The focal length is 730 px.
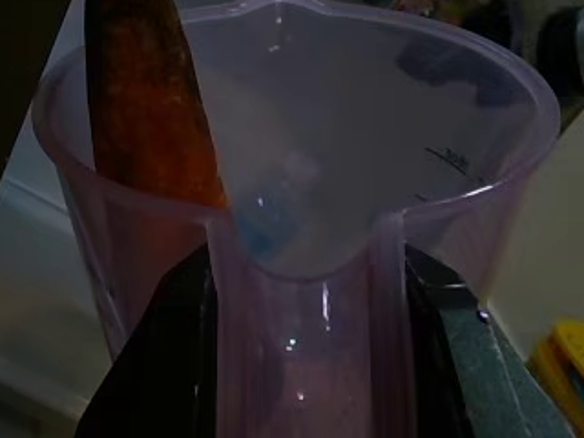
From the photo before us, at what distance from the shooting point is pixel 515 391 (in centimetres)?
7.5

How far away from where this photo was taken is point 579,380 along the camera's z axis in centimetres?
102.3

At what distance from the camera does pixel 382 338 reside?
9.1 cm

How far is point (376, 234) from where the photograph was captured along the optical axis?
0.10 metres

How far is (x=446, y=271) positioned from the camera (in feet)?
0.30
